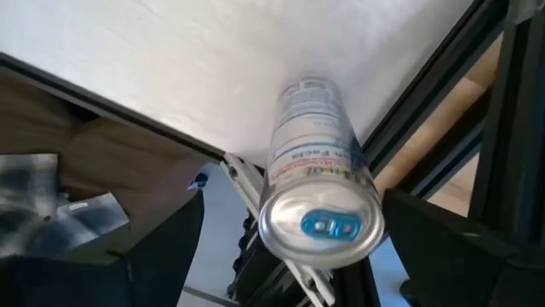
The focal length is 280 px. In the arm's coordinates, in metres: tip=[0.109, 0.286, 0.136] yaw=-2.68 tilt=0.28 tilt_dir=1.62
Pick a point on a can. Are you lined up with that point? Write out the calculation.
Can: pixel (320, 212)
Where the gripper would land: (298, 200)
Error right in the picture ≈ 0.009 m
Error up in the picture ≈ -0.002 m
Picture right, in the arm's axes = (cos(yaw), sin(yaw)) = (cos(-2.68), sin(-2.68)) = (-0.895, -0.445)
Picture up, in the arm's axes = (-sin(yaw), cos(yaw)) = (0.445, -0.895)
Move = error right · picture right + error up · picture up = 0.009 · (-0.895, -0.445) + (-0.002) · (0.445, -0.895) = (-0.009, -0.002) m
Goal = tip + move = (0.109, 0.286) + (-0.009, -0.002) = (0.100, 0.284) m
Distance to move = √((-0.009)² + (-0.002)²) = 0.009 m
Lined up (within 0.02 m)? 0.009 < 0.02, so yes
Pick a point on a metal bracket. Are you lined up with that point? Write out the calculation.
Metal bracket: pixel (241, 170)
Where the gripper would land: (298, 200)
Error right in the picture ≈ -0.052 m
Error up in the picture ≈ -0.079 m, after correcting for the viewing angle (in raw pixels, the point is above the landing spot)
Picture right, in the arm's axes = (cos(yaw), sin(yaw)) = (cos(-2.68), sin(-2.68)) = (-0.895, -0.445)
Picture up, in the arm's axes = (-sin(yaw), cos(yaw)) = (0.445, -0.895)
Move = error right · picture right + error up · picture up = -0.052 · (-0.895, -0.445) + (-0.079) · (0.445, -0.895) = (0.011, 0.094) m
Goal = tip + move = (0.109, 0.286) + (0.011, 0.094) = (0.120, 0.380) m
Distance to move = √(0.011² + 0.094²) = 0.095 m
Lined up (within 0.02 m)? 0.095 ≥ 0.02, so no
